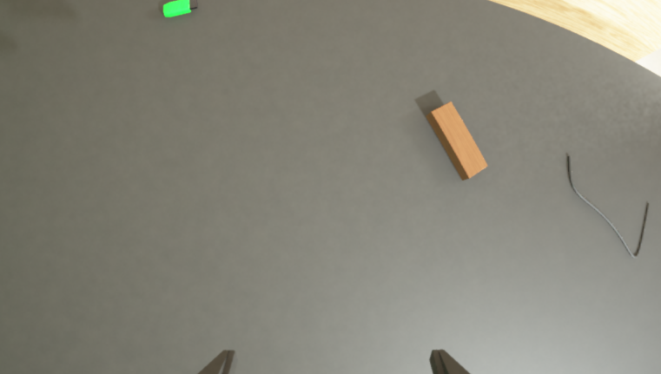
**More than 20 centimetres between the camera and point (576, 46)?**
Yep

**What distance is the block seen at (457, 141) from the camera at (cm)?**
34.6

**Compute the depth of the plug seen at (180, 7) in camera coordinates. Give it in cm.**
32.8

**Along the viewing direction, how far away is point (151, 36) (cm)?**
32.9

**For this image, determine the depth of point (275, 37). Give it in cm.**
34.9

**60 centimetres — is point (398, 143) closer than that to the camera?**
Yep

**Tell me how far into the scene point (310, 68) sits, measured from the camera. Give it in cm.**
34.9

